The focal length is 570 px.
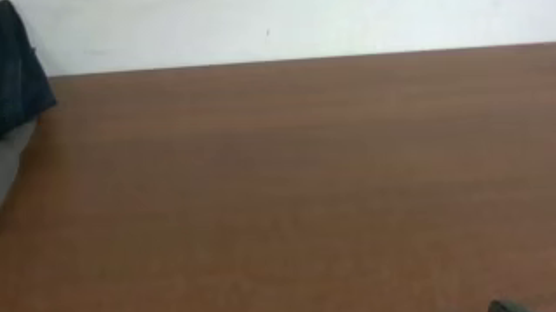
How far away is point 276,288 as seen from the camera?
34.3 centimetres

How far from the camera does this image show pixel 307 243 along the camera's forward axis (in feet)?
1.244

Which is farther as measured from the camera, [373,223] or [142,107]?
[142,107]

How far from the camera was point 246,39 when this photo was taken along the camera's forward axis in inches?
24.31

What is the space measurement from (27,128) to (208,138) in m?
0.150

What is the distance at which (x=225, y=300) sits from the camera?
333mm

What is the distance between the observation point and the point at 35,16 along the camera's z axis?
0.553 m

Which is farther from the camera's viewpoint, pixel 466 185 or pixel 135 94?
pixel 135 94

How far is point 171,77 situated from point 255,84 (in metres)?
0.090

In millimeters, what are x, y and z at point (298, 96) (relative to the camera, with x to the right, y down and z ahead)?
(19, -59, 565)

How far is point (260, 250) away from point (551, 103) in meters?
0.353

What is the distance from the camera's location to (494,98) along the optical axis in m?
0.573

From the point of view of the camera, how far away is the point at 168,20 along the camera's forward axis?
58.6 cm

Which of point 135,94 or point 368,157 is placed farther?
point 135,94

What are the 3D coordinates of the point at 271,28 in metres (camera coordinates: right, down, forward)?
(-0.009, -0.139, 0.618)

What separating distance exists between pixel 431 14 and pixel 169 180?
0.379 metres

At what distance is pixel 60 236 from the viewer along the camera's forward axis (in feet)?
1.222

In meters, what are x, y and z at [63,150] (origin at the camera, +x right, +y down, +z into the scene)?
(-0.182, -0.004, 0.463)

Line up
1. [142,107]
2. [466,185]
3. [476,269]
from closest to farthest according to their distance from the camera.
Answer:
[476,269], [466,185], [142,107]

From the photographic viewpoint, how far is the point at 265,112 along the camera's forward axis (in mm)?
533

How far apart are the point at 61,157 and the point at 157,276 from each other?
0.168 meters

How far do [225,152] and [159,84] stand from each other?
15.3cm

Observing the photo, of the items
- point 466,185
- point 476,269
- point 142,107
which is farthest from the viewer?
point 142,107
